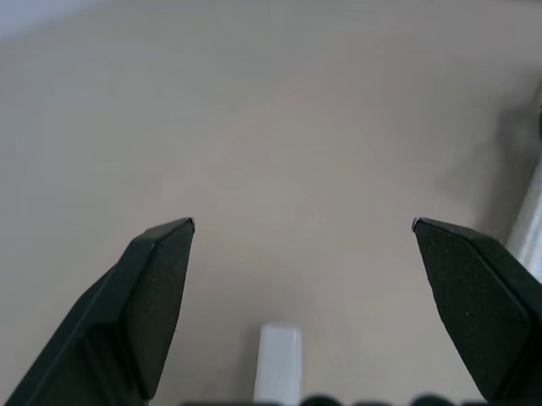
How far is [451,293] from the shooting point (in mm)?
82

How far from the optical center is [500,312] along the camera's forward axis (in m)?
0.06

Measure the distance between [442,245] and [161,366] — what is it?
0.07m

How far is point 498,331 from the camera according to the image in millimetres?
65

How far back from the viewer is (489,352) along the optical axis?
6.8cm

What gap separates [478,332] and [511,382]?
0.01 metres

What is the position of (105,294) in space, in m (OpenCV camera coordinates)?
(-0.031, 0.017, 0.062)

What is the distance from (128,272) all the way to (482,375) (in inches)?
3.07

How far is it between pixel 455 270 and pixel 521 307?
0.02 meters

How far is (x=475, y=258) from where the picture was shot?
0.07m

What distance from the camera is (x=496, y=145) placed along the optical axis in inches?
13.02

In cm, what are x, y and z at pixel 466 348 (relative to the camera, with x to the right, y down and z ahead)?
(4.5, 3.4, 7.6)

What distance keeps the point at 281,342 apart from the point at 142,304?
0.383 ft

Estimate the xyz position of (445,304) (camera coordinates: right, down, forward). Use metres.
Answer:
(0.045, 0.026, 0.085)

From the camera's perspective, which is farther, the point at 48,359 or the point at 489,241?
the point at 489,241

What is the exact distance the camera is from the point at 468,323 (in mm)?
75

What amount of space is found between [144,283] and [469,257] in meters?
0.07

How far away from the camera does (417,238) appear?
4.09 inches

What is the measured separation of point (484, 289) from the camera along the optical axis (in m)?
0.07
